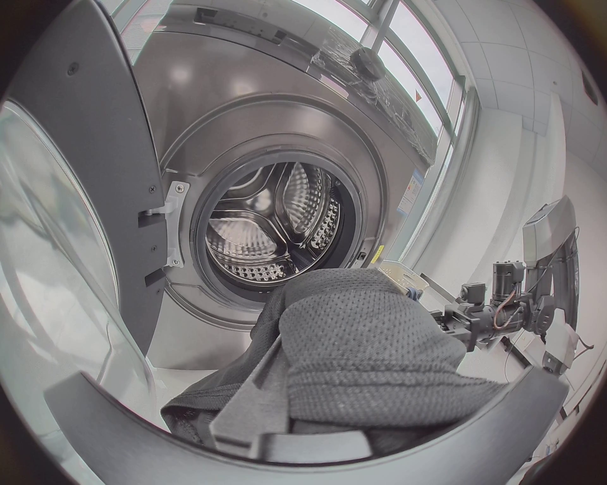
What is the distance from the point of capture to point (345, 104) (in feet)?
0.630

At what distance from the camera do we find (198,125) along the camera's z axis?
5.73 inches

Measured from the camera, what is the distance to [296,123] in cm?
19.3

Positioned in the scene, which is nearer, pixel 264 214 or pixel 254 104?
pixel 254 104

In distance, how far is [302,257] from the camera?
0.568 meters

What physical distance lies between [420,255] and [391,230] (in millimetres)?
1980

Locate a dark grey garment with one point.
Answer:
(360, 348)

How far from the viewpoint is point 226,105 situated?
14.6 centimetres

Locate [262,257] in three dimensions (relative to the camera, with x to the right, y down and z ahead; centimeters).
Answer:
(-15.4, 6.0, 60.8)

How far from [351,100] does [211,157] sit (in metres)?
0.213

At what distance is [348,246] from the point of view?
14.03 inches

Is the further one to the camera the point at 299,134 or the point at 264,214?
the point at 264,214

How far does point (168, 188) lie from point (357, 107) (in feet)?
0.945

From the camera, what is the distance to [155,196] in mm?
123

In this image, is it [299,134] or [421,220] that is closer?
[299,134]

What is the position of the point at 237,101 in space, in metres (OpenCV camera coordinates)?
(-0.077, -0.165, 0.148)

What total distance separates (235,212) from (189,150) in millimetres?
344

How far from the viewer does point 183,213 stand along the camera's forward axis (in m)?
0.188
